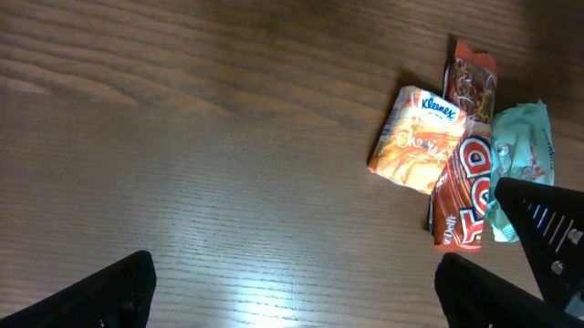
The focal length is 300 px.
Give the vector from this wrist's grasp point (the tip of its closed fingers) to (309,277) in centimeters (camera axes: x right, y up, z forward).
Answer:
(1.5, -6.7, 16.8)

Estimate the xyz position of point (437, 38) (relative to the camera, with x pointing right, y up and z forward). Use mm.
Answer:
(122, 107, 250)

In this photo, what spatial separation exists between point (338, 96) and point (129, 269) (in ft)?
0.66

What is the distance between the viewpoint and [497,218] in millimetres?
241

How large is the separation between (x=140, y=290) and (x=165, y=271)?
17.3 centimetres

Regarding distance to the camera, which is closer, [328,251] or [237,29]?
[237,29]

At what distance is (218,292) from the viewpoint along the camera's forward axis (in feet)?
0.83

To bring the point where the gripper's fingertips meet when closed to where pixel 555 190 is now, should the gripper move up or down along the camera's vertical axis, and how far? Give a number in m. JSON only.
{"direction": "up", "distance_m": 0.020}

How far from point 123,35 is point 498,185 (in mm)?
284

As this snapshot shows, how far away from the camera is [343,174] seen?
0.26m

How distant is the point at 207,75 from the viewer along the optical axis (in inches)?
9.02

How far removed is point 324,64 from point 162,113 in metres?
0.13

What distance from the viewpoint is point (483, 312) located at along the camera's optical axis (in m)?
0.07

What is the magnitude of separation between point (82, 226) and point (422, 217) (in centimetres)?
28.7

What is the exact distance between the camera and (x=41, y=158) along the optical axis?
22.1 cm

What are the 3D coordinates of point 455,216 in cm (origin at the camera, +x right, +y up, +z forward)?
(13.5, -4.3, 24.6)

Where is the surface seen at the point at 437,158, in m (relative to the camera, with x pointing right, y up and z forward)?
(0.112, 0.004, 0.231)

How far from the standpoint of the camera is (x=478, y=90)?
0.770ft

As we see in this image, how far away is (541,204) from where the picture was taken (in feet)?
0.52

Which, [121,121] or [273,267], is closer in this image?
[121,121]

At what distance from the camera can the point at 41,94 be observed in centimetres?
21.5

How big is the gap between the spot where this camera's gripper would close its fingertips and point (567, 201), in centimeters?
14.5

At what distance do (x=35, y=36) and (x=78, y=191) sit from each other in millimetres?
115

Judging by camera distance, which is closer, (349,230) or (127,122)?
(127,122)

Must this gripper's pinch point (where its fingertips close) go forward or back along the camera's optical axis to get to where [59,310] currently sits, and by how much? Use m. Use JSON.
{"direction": "back", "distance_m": 0.034}
